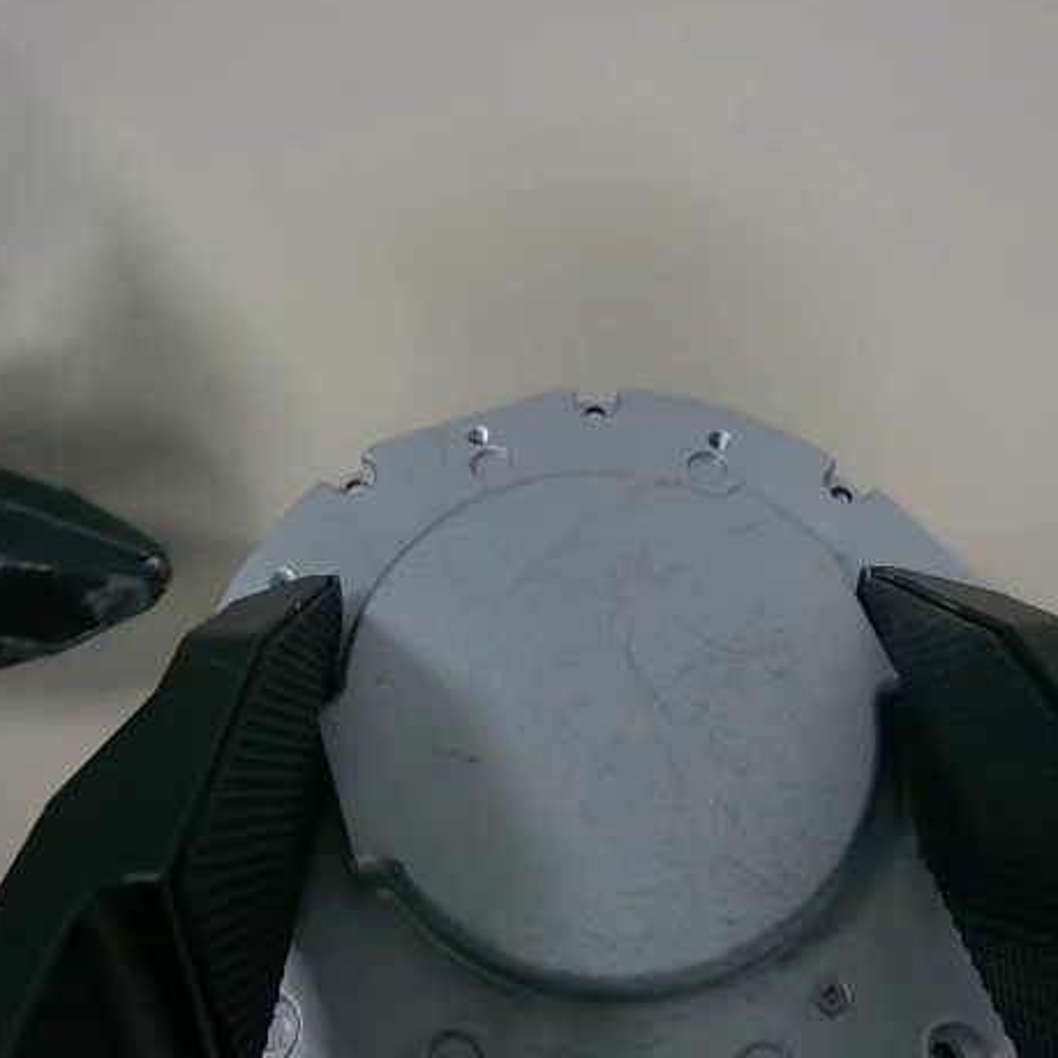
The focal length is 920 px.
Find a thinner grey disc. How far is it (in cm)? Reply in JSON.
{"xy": [601, 728], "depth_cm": 8.8}
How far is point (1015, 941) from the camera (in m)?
0.068
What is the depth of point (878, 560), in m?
0.102
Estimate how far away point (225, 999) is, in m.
0.063
